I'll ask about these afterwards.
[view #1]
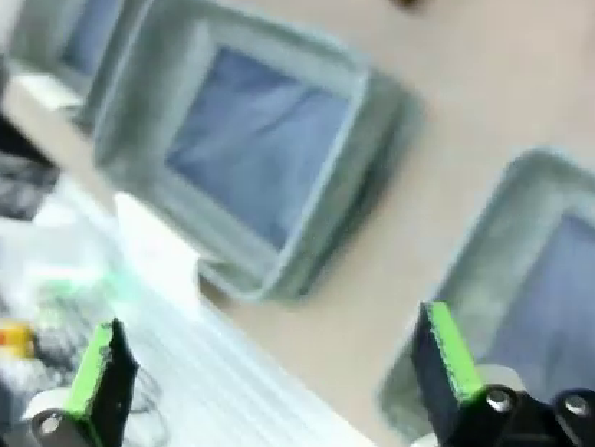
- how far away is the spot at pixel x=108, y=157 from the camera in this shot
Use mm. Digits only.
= 559
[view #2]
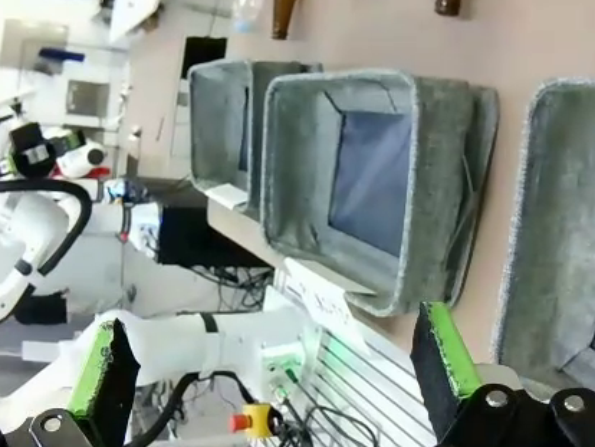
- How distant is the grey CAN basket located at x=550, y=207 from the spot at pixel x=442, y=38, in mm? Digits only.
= 256
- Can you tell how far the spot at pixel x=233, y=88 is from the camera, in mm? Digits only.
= 937
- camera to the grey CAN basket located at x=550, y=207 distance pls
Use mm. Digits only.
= 347
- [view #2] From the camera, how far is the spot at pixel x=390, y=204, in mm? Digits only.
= 588
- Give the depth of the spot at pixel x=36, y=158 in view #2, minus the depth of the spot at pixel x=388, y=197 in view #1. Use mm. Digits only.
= 296
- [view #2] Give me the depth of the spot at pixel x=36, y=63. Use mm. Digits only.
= 5216
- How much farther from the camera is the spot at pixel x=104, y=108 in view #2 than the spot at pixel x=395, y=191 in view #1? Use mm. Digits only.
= 5197
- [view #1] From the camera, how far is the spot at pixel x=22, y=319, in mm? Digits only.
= 873
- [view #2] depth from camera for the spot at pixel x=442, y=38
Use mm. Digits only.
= 521
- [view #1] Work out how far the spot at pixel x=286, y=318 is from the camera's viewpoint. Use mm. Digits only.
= 497
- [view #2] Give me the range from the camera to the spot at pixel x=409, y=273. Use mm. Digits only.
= 447
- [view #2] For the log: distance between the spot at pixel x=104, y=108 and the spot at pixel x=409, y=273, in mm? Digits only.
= 5857
